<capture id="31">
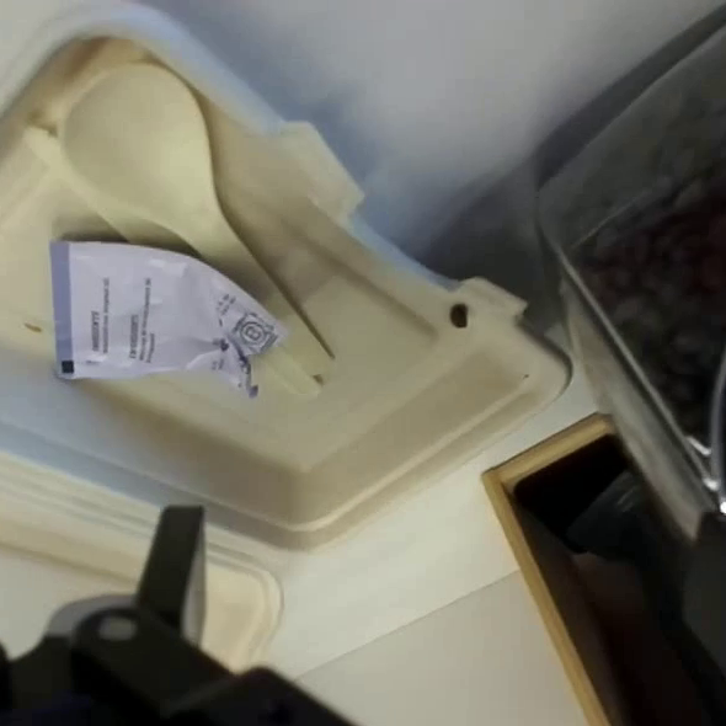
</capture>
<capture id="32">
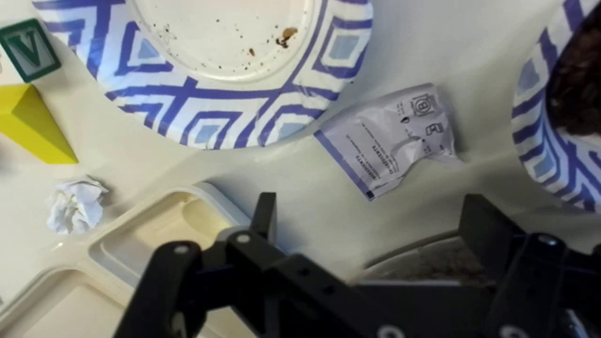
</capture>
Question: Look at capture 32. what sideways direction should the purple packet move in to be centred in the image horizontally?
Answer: left

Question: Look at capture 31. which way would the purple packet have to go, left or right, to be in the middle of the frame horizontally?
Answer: right

